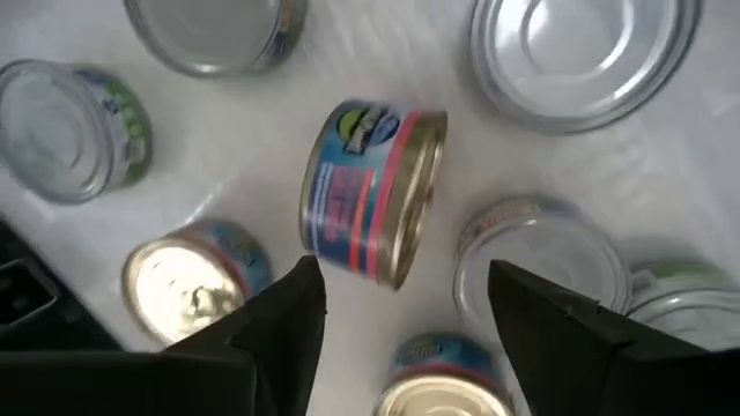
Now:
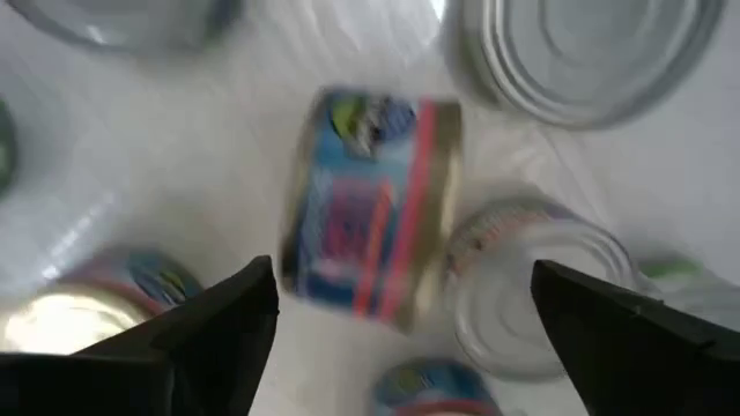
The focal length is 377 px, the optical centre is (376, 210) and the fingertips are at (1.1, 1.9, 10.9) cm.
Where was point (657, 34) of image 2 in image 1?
[635, 50]
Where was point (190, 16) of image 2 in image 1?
[253, 52]
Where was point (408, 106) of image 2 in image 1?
[397, 114]
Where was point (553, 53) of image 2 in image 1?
[535, 69]
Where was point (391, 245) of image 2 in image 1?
[370, 218]
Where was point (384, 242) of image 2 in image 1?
[365, 216]
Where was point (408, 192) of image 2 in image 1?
[384, 179]
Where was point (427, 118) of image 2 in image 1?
[407, 123]
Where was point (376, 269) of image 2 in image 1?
[360, 235]
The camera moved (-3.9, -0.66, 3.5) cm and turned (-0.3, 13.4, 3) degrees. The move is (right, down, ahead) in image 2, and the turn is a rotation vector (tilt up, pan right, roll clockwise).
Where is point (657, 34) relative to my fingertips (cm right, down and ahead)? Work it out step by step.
Same point in image 1: (635, 50)
Lens distortion: small
Corrected for the turn = (635, 50) rotated by (0.3, -13.4, -3) degrees = (514, 56)
Shift in x = 514 − 657 = -143 px
Pixels from centre = 514 − 376 = 138 px
Depth = (focal length × move right − pixels from centre × move ahead) ÷ shift = (377 × (-3.9) − 138 × 3.5) ÷ (-143) = (-1470.3 − 483) ÷ (-143) = -1953.3 ÷ (-143) = 13.7 cm
Right of the camera ≈ 10.4 cm
Down from the camera ≈ -6.5 cm
From the fingertips = (right, down, depth) − fingertips = (10.4, -6.5, 13.7) − (1.1, 1.9, 10.9) = (9.3, -8.4, 2.8) cm
If I closed now, would that point be between the fingertips? no
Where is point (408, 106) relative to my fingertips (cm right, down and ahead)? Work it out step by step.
Same point in image 1: (397, 114)
Lens distortion: small
Corrected for the turn = (397, 114) rotated by (0.3, -13.4, -3) degrees = (303, 112)
Shift in x = 303 − 408 = -105 px
Pixels from centre = 303 − 376 = -73 px
Depth = (focal length × move right − pixels from centre × move ahead) ÷ shift = (377 × (-3.9) − (-73) × 3.5) ÷ (-105) = (-1470.3 − (-255.5)) ÷ (-105) = -1214.8 ÷ (-105) = 11.6 cm
Right of the camera = (x − centre x) × depth ÷ focal length = (408 − 376) × 11.6 ÷ 377 = 1.0 cm
Down from the camera = (y − centre y) × depth ÷ focal length = (106 − 210) × 11.6 ÷ 377 = -3.2 cm
From the fingertips = (right, down, depth) − fingertips = (1.0, -3.2, 11.6) − (1.1, 1.9, 10.9) = (-0.1, -5.1, 0.7) cm
If I closed now, would that point be between the fingertips? no
